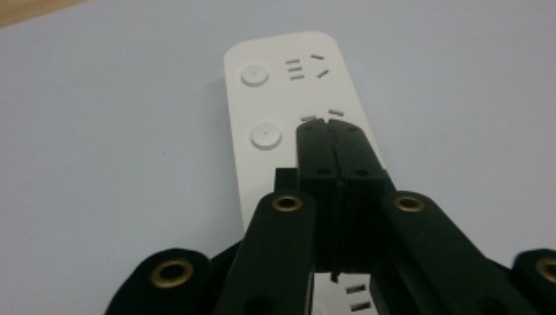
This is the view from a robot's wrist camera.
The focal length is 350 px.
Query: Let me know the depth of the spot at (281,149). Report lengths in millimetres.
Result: About 166 mm.
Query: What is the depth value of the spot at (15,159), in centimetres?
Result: 22.0 cm.
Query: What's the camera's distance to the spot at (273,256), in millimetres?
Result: Close to 61 mm.
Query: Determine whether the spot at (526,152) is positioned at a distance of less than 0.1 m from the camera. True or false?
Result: false
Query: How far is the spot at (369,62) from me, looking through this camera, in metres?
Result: About 0.241 m from the camera.
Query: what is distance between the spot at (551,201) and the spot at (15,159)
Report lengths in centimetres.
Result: About 30.6 cm apart.
